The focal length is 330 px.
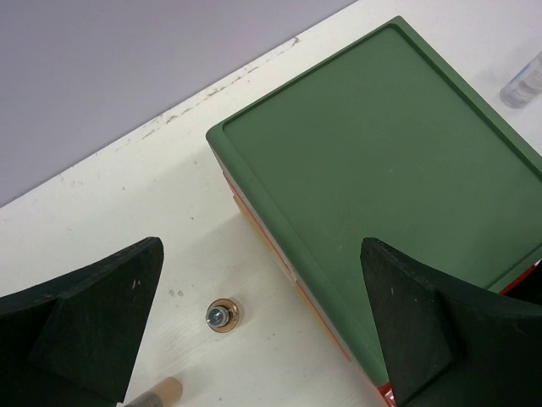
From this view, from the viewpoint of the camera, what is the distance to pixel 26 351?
69 millimetres

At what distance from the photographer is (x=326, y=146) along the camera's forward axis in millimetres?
230

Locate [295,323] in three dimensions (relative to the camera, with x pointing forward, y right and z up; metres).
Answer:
(0.404, 0.028, -0.141)

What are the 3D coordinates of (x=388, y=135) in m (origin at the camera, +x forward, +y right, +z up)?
(0.232, 0.081, 0.051)

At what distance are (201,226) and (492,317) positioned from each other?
1.321ft

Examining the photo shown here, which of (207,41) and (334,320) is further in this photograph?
(207,41)

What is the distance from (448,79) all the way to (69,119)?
0.41m

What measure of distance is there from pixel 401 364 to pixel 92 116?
445 millimetres

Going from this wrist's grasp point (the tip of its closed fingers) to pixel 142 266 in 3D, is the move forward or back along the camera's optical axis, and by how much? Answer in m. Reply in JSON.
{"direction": "back", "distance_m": 0.021}

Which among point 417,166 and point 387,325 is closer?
point 387,325

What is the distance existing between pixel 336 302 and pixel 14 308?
165 mm

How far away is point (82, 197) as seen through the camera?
1.490 feet

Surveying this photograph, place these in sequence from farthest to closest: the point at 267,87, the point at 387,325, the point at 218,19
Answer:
1. the point at 267,87
2. the point at 218,19
3. the point at 387,325

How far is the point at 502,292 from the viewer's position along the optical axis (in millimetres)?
207

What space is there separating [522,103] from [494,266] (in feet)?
1.28

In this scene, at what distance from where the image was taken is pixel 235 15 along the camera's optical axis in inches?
16.50

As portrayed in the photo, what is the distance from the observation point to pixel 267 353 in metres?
0.40

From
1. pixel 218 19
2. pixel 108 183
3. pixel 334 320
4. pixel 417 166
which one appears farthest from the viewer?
pixel 108 183

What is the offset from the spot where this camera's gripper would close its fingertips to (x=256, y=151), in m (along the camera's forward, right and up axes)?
(0.080, -0.006, 0.056)

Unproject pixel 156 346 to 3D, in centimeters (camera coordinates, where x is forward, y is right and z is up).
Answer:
(40.1, -14.3, -16.8)

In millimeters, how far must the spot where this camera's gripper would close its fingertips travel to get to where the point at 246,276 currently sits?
282

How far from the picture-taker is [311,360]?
1.287 ft

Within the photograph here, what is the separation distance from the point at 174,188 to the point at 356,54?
0.980 ft

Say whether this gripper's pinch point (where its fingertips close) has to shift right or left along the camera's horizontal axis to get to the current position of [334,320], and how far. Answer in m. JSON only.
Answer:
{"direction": "right", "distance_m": 0.043}

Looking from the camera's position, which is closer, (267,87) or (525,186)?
(525,186)

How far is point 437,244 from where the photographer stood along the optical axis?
21.1 cm

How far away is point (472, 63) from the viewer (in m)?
0.50
